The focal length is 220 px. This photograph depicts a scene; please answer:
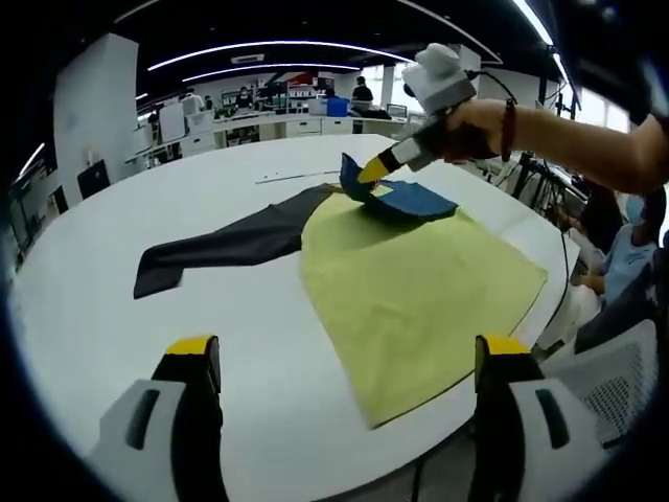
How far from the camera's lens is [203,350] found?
74 mm

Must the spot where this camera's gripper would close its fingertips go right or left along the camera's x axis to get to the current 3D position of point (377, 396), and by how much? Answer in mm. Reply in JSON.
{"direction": "right", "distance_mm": 30}

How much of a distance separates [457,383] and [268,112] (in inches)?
237.18

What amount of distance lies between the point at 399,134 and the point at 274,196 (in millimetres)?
2847

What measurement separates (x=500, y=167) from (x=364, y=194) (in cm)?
309.4

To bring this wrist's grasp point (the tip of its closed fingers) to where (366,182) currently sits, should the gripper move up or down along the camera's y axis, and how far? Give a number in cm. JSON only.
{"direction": "up", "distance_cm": 13.7}

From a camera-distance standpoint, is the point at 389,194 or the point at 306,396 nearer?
the point at 306,396

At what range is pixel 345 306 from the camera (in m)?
0.228

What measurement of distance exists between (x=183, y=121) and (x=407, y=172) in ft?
7.605

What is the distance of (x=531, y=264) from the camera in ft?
0.970

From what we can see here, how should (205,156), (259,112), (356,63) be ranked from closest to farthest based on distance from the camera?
(205,156), (259,112), (356,63)

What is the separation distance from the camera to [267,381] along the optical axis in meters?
0.158

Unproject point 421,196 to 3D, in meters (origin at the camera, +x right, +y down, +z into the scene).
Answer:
(0.170, -0.108, 0.459)

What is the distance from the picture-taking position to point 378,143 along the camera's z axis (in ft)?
3.110

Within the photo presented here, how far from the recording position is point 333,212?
1.245 feet

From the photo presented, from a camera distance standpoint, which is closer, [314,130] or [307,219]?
[307,219]

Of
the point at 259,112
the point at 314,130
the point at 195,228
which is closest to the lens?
the point at 195,228

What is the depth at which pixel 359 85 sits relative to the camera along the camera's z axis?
433.9 centimetres

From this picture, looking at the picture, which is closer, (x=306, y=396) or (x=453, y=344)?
(x=306, y=396)

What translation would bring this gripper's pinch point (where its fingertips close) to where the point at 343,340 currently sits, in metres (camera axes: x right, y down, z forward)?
(0.001, 0.040, 0.073)

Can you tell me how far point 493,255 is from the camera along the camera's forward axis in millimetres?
310

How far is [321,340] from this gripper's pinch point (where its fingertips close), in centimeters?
8.6

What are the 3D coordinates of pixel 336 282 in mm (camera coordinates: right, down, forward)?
(-10, 44, 253)

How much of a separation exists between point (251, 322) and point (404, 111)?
198.28 inches

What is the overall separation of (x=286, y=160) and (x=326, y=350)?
61.7 cm

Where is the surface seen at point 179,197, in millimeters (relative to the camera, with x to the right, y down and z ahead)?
(-423, -123, 439)

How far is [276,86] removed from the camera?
4.702 meters
